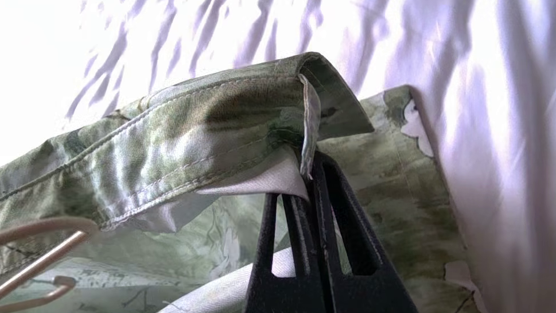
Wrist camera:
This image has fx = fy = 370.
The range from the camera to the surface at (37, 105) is 55.3 cm.
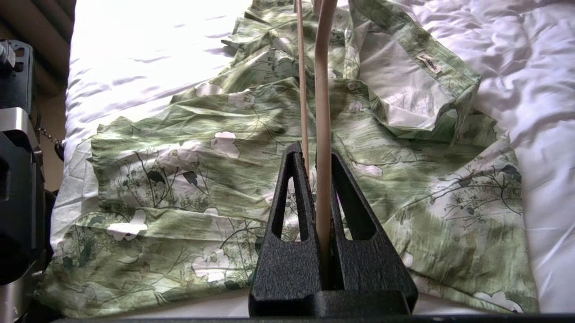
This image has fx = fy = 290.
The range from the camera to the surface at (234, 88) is 48.2 cm.
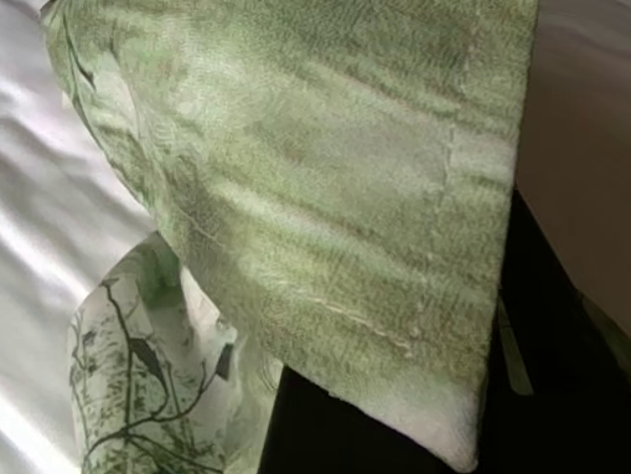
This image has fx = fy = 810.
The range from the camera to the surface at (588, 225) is 49.3 cm.
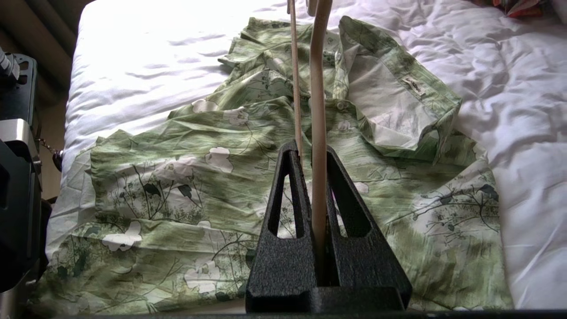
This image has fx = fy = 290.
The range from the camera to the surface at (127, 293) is 34.7 cm.
